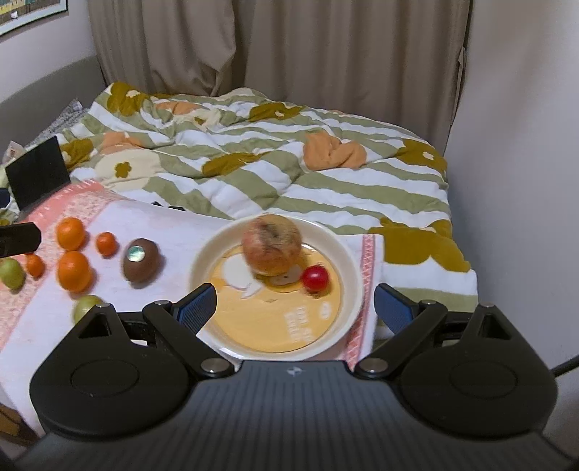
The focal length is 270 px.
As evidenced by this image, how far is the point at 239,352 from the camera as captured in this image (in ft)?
0.754

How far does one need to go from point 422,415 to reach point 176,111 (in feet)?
4.164

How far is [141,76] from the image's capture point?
4.242 feet

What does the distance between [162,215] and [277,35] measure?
1167 millimetres

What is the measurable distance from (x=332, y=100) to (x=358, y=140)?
48.0 cm

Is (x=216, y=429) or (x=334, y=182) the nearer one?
(x=216, y=429)

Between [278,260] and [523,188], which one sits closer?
[278,260]

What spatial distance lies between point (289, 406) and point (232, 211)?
0.643 metres

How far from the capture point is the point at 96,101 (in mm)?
965

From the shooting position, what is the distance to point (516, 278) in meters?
0.498

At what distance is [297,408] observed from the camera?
44 millimetres

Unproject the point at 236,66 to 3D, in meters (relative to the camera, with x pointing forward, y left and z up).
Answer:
(1.238, 0.301, 0.832)

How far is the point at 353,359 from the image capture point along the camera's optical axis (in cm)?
24.9

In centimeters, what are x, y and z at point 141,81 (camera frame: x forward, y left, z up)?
(131.5, 94.3, 88.2)

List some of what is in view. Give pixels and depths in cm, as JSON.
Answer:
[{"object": "plate", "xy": [353, 290], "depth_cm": 29.2}, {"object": "large apple", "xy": [271, 250], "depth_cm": 28.5}, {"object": "curtain", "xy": [290, 44], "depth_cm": 114.2}, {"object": "small red fruit", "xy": [316, 278], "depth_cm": 30.0}, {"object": "cloth-covered bench", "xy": [174, 232], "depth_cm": 37.6}]

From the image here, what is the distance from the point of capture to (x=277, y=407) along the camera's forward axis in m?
0.044

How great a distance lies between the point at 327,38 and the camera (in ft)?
3.545

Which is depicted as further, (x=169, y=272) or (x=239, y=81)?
(x=239, y=81)
